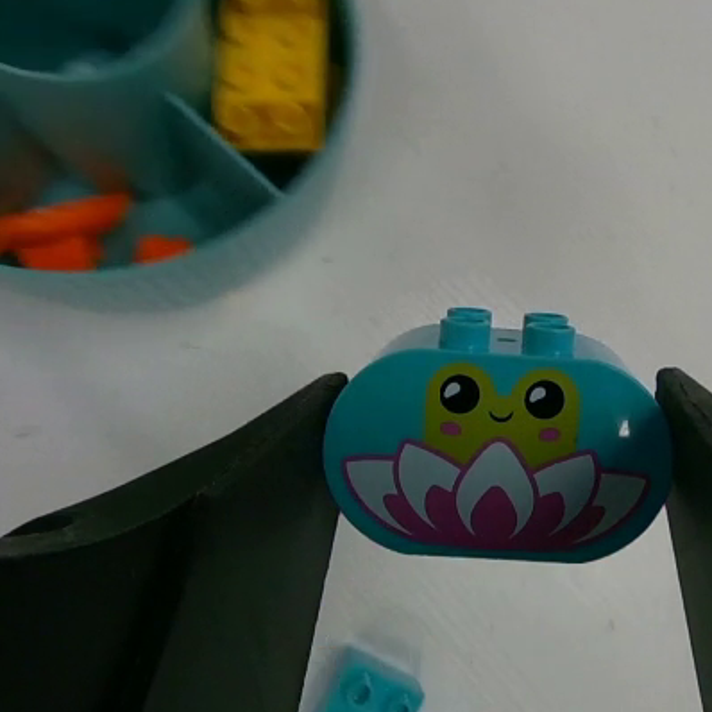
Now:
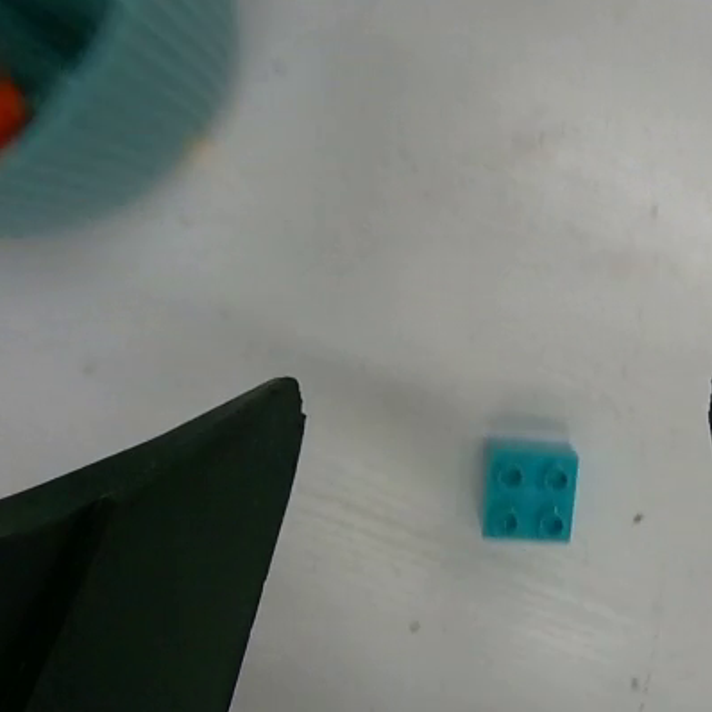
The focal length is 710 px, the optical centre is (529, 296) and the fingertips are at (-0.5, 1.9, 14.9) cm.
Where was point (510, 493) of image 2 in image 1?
[353, 710]
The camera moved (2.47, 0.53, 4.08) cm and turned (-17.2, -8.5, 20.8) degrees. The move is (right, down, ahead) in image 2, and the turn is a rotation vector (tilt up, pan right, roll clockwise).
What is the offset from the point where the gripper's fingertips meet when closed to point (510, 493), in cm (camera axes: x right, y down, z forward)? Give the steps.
In image 1: (353, 710)
Lens distortion: small
Without the rotation = (353, 710) rotated by (17.2, 8.5, -20.8) degrees = (576, 473)
Parallax in x = 576 − 510 = 66 px
Pixels from centre = 576 − 529 = 47 px
Depth = (focal length × move right − pixels from centre × move ahead) ÷ parallax = (710 × 2.47 − 47 × 4.08) ÷ 66 = (1753.7 − 191.76) ÷ 66 = 1561.94 ÷ 66 = 23.7 cm
Right of the camera = (x − centre x) × depth ÷ focal length = (510 − 529) × 23.7 ÷ 710 = -0.6 cm
Down from the camera = (y − centre y) × depth ÷ focal length = (493 − 296) × 23.7 ÷ 710 = 6.6 cm
From the fingertips = (right, down, depth) − fingertips = (-0.6, 6.6, 23.7) − (-0.5, 1.9, 14.9) = (-0.1, 4.7, 8.8) cm
Between the fingers? no
